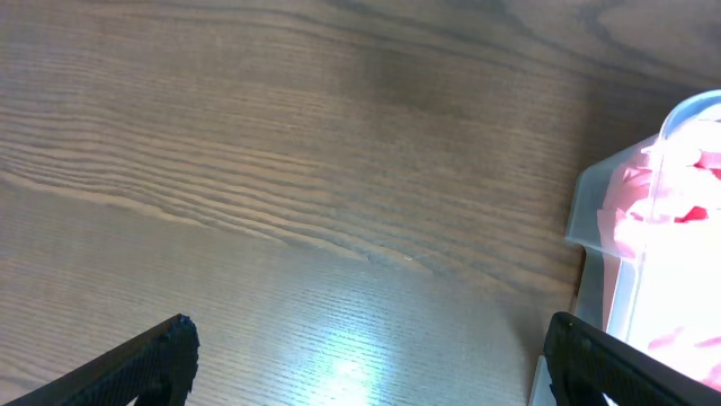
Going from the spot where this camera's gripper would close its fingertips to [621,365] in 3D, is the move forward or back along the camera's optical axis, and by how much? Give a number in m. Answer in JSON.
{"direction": "back", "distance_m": 0.032}

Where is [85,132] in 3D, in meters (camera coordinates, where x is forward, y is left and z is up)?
(0.367, 0.282, 0.072)

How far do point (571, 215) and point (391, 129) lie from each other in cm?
17.6

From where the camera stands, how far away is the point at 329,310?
1.101ft

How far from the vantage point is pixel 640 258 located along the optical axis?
7.43 inches

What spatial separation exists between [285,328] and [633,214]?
0.935 feet

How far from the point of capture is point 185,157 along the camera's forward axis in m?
0.356

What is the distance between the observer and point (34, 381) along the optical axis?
1.188 ft

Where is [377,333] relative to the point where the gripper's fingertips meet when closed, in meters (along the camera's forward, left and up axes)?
(0.235, -0.015, -0.083)

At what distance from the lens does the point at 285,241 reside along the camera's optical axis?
34.2 centimetres

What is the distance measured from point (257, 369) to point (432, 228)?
0.684ft

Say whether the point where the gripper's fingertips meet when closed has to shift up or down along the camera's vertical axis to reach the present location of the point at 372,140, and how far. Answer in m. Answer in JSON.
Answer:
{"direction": "up", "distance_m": 0.092}

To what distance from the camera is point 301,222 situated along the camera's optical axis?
0.341m

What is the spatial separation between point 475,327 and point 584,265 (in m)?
0.108

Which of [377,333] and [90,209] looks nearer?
[377,333]

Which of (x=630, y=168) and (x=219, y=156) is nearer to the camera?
(x=630, y=168)

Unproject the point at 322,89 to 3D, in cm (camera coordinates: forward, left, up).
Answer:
(34.4, 3.7, 10.7)

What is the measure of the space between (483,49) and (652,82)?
0.148 m

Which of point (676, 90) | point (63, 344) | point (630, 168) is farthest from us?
point (63, 344)

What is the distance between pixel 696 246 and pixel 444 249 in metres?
0.169

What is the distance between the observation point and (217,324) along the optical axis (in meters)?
0.346

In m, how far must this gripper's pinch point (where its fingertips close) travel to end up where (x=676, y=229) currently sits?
0.224

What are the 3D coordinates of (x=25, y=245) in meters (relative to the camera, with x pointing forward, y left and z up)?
(0.369, 0.344, -0.042)

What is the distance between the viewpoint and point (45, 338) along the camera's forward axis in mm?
363

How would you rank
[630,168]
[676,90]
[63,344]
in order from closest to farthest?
1. [630,168]
2. [676,90]
3. [63,344]

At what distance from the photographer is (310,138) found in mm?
344

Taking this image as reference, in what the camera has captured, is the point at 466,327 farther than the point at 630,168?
Yes
